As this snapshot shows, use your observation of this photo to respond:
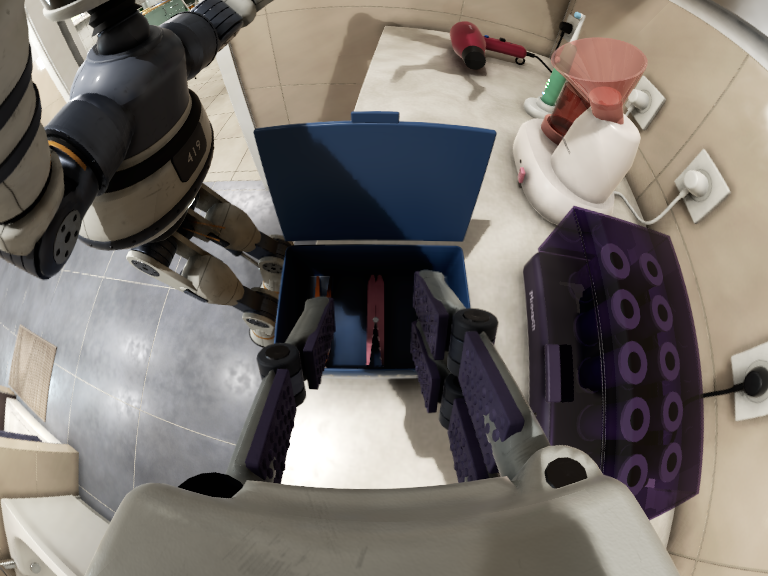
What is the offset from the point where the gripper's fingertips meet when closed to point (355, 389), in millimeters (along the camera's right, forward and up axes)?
(-22, 138, -76)

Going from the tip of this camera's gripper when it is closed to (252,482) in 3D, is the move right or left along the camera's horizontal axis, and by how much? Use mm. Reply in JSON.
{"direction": "left", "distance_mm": 17}

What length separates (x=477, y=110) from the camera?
454mm

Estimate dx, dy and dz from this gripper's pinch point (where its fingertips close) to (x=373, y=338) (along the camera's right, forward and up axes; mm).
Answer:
(-6, 157, -30)

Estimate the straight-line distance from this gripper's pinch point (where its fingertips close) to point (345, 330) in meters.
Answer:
0.16

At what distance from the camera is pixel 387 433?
25.1cm

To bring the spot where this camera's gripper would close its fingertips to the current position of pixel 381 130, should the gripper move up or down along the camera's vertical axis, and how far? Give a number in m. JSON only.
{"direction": "up", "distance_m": 0.119}

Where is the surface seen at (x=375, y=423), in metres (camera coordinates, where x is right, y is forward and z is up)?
(-0.008, 0.255, -0.125)

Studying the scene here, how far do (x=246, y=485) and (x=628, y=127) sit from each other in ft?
1.36

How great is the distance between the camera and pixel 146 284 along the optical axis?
3.918 feet

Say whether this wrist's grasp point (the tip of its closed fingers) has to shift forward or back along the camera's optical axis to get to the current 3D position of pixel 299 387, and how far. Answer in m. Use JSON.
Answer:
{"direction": "back", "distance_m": 0.035}

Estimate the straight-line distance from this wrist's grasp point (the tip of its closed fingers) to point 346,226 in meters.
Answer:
0.14

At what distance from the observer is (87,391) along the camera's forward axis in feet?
3.08

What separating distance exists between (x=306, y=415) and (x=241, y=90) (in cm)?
116.4

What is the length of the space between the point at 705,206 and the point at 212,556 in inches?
21.20

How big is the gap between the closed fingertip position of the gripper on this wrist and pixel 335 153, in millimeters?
125

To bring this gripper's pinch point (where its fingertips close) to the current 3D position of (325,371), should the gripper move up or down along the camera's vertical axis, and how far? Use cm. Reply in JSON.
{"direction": "down", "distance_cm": 4.5}

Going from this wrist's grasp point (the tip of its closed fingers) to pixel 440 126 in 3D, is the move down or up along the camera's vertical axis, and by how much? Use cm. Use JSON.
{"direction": "up", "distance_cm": 12.2}

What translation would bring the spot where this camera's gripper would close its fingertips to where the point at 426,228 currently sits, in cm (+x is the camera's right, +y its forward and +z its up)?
(4.0, 11.8, 6.9)

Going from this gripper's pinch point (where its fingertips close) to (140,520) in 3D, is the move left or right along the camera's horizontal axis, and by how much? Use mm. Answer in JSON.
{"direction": "left", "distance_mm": 28}
